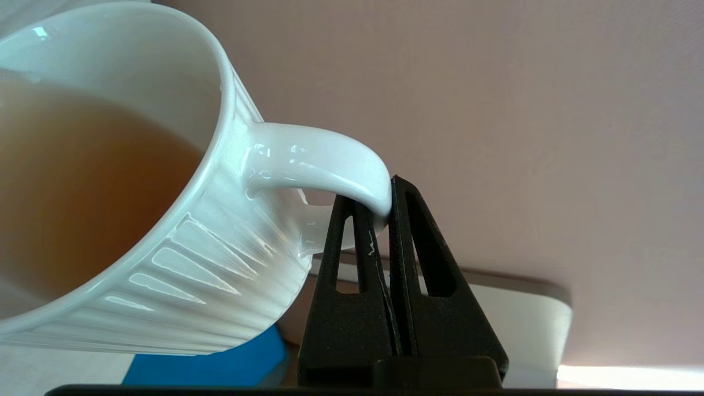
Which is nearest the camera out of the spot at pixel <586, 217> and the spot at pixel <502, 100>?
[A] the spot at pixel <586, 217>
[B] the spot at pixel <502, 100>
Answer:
B
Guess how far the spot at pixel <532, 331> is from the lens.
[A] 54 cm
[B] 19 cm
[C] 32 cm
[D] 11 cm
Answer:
A
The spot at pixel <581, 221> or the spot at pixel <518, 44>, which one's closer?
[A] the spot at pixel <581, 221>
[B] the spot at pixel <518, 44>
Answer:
B
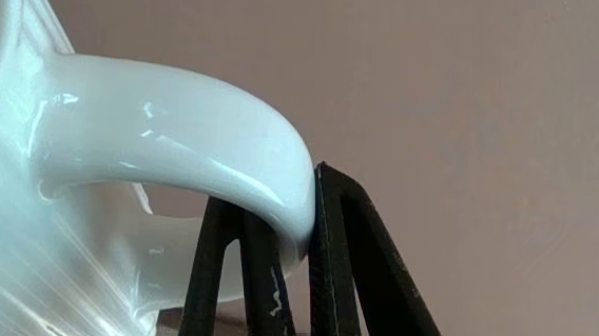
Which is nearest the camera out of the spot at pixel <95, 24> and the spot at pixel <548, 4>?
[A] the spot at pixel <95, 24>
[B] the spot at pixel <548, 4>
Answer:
B
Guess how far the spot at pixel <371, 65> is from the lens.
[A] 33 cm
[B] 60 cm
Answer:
A
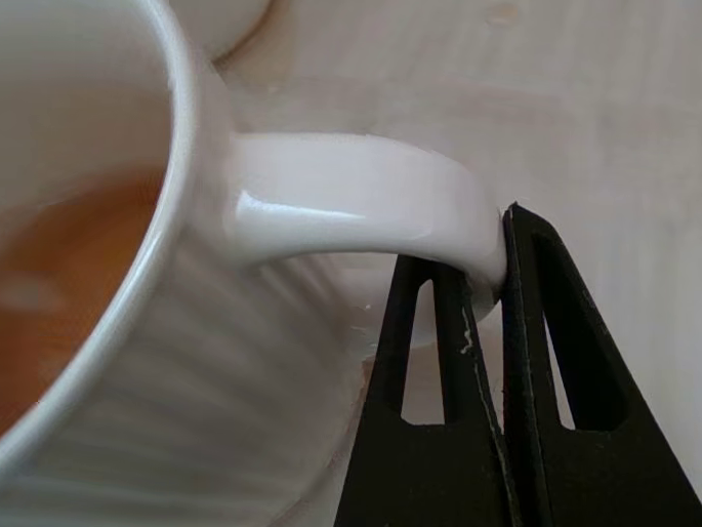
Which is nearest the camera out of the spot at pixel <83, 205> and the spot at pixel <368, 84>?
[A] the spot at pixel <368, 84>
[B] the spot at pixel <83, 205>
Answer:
B
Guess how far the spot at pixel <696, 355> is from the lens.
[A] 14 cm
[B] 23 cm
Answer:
A
